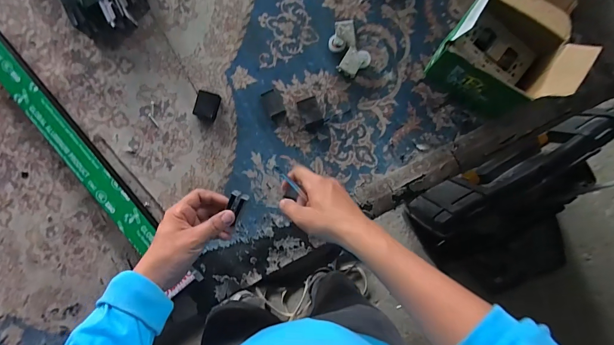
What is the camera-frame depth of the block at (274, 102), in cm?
54.2
